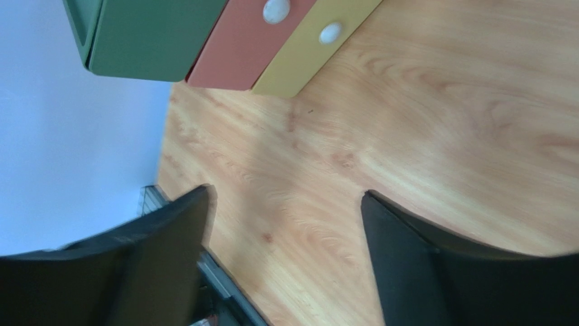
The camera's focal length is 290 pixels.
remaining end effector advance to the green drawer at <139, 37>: 10.0 centimetres
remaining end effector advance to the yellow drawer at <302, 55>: 17.8 centimetres
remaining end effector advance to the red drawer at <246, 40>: 14.0 centimetres
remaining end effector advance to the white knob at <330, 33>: 17.8 centimetres
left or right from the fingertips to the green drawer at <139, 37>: Left
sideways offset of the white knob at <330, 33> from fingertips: 4.2 centimetres to the right
